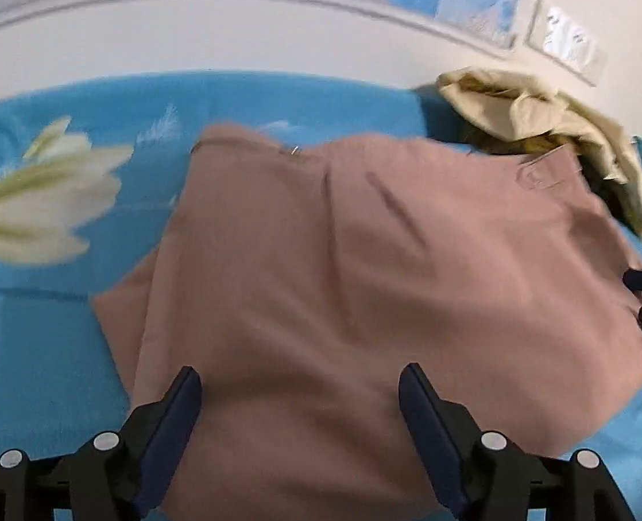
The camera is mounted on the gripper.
Which is the far one, the point at (336, 87) or the point at (238, 149)?
1. the point at (238, 149)
2. the point at (336, 87)
-> 2. the point at (336, 87)
i need the depth for the point at (416, 232)
1. 3.0 inches
2. 4.6 inches
3. 6.9 inches
4. 2.0 inches
-> 3. 6.9 inches
Which lies at the greater depth: the point at (445, 11) or the point at (316, 220)?
1. the point at (445, 11)
2. the point at (316, 220)
-> 1. the point at (445, 11)
